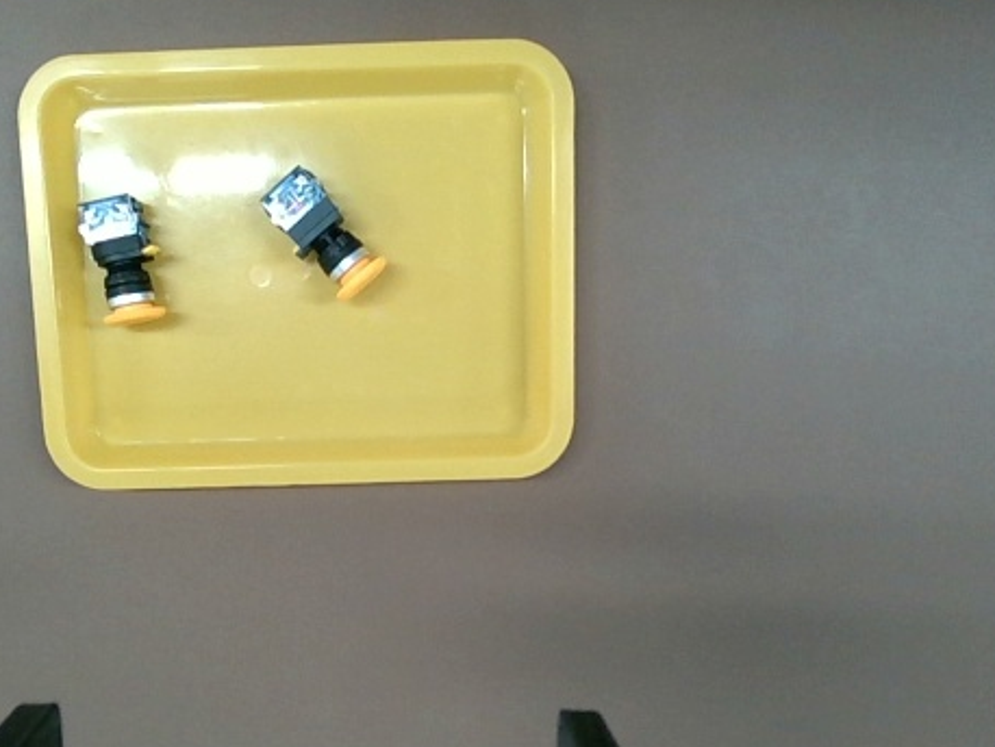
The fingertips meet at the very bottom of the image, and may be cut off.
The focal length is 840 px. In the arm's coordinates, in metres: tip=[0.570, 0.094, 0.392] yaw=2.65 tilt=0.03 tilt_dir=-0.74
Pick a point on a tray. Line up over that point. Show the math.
Tray: at (437, 376)
Where the gripper would land: (366, 448)
Offset right in the picture ≈ 0.047 m
Offset up in the picture ≈ 0.046 m
Picture right, in the arm's axes = (cos(yaw), sin(yaw)) = (cos(2.65), sin(2.65)) = (-0.882, 0.472)
Picture up, in the arm's axes = (-sin(yaw), cos(yaw)) = (-0.472, -0.882)
Move = offset right × picture right + offset up × picture up = 0.047 × (-0.882, 0.472) + 0.046 × (-0.472, -0.882) = (-0.063, -0.018) m
New position = tip + move = (0.570, 0.094) + (-0.063, -0.018) = (0.507, 0.076) m
Length of the move = √((-0.063)² + (-0.018)²) = 0.066 m
Lined up to begin with (within 0.02 m)? 0.066 ≥ 0.02, so no
